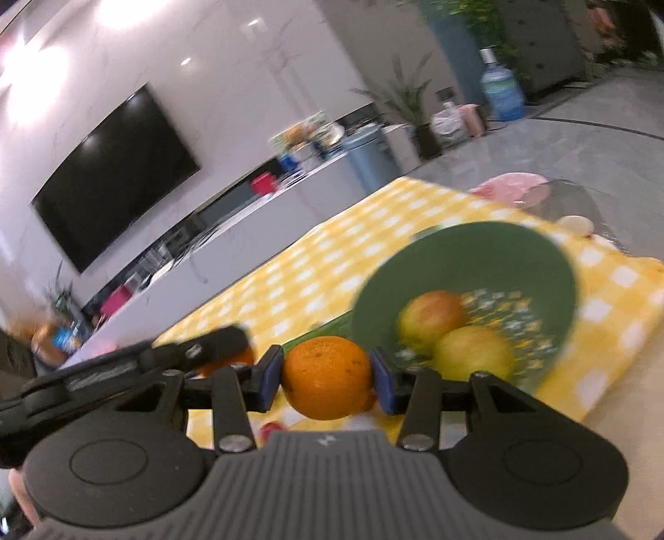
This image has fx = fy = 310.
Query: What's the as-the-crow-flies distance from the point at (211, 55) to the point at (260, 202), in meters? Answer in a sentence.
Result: The actual distance between the point at (211, 55) and the point at (260, 202) is close to 1.04 meters.
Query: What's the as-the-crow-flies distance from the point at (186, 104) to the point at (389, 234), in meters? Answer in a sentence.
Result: The actual distance between the point at (186, 104) and the point at (389, 234) is close to 1.75 meters.
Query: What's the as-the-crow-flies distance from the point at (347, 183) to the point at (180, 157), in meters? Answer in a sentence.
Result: The actual distance between the point at (347, 183) and the point at (180, 157) is close to 1.03 meters.
